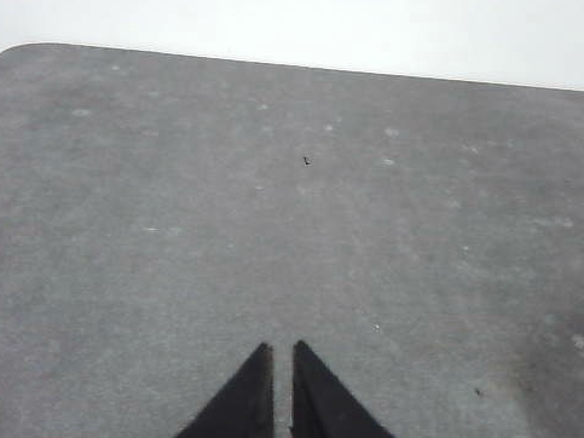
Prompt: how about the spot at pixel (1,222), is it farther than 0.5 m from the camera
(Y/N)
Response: N

